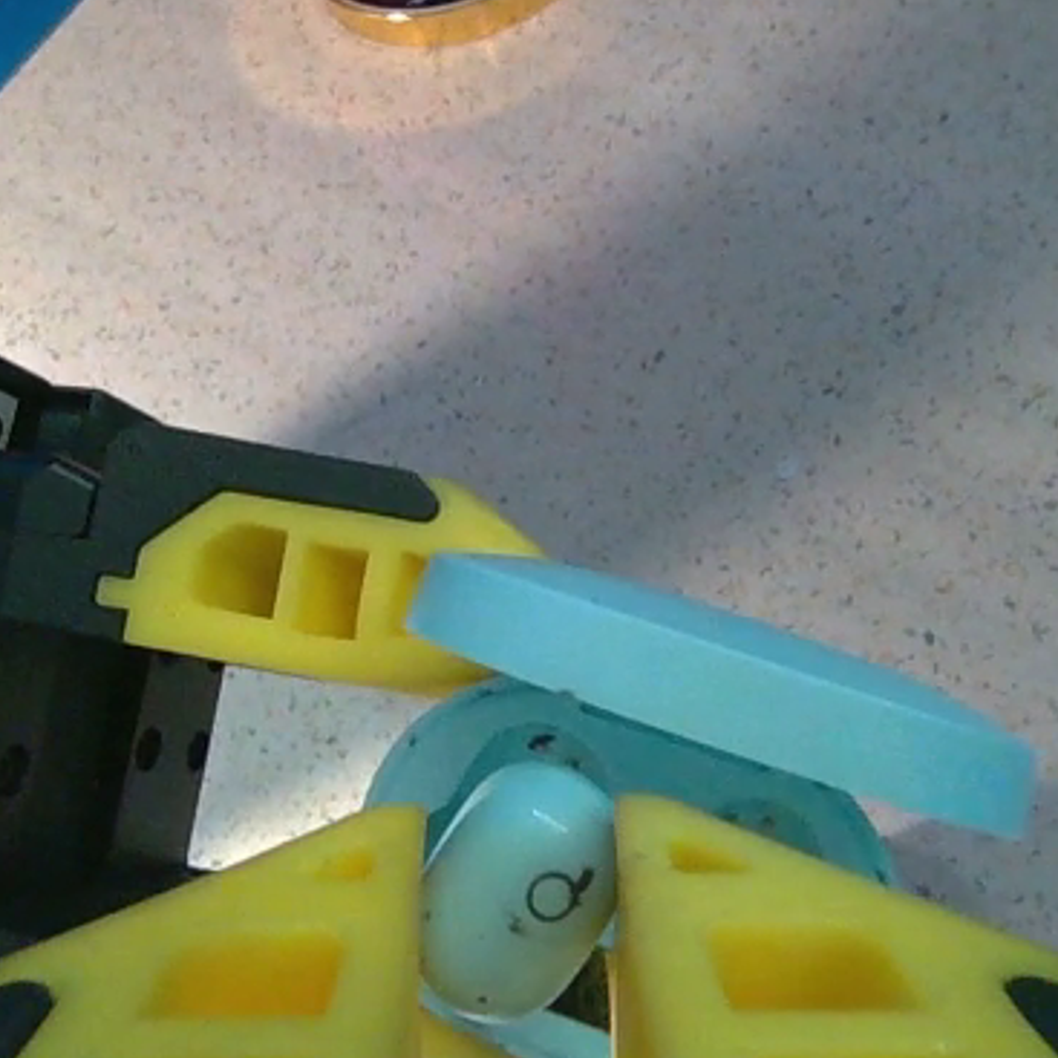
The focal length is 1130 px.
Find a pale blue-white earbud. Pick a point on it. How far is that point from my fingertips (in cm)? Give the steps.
Where the fingertips would meet: pixel (519, 863), depth ≈ 9.3 cm
Pale blue-white earbud: pixel (520, 872), depth ≈ 8.7 cm
Forward = object depth - fingertip depth = 8.7 - 9.3 = -0.6 cm
Right of the fingertips ≈ 0.0 cm
Down from the fingertips ≈ -0.2 cm
Straight-line distance = √(forward² + right² + down²) = √((-0.6)² + 0.0² + (-0.2)²) = 0.6 cm
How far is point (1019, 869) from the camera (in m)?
0.317
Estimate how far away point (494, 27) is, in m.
0.503
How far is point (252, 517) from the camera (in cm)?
13.2
